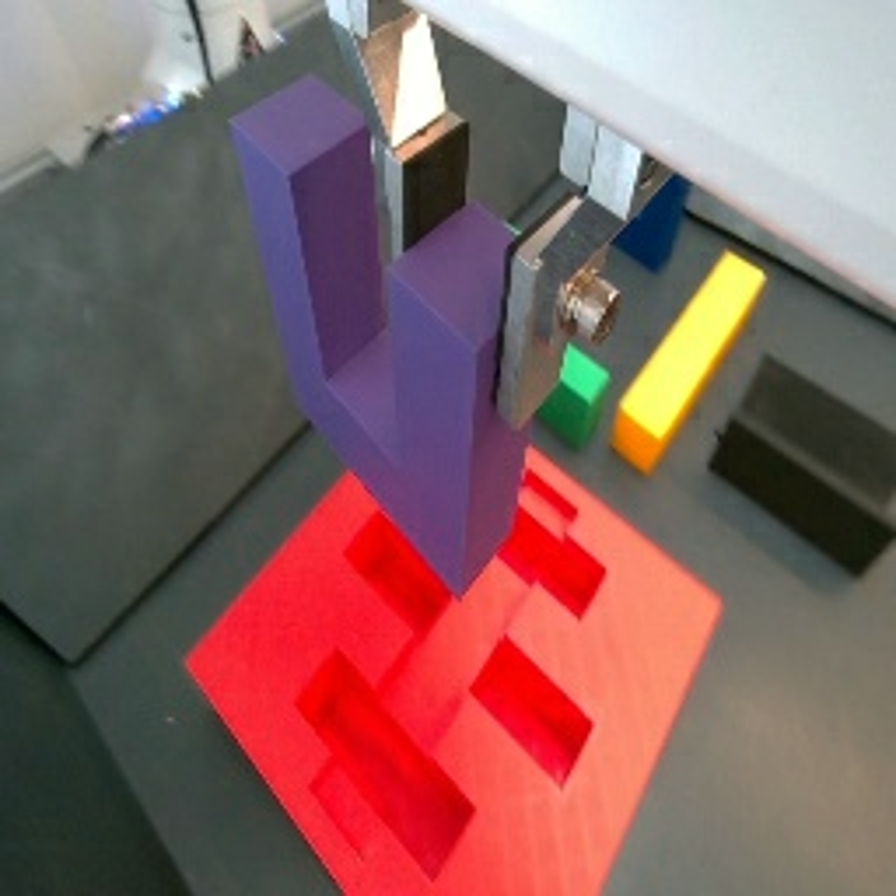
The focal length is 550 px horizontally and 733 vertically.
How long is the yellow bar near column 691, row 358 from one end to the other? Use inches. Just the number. 8.0
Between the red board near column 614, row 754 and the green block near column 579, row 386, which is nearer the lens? red board
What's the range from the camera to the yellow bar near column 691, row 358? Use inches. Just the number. 17.8
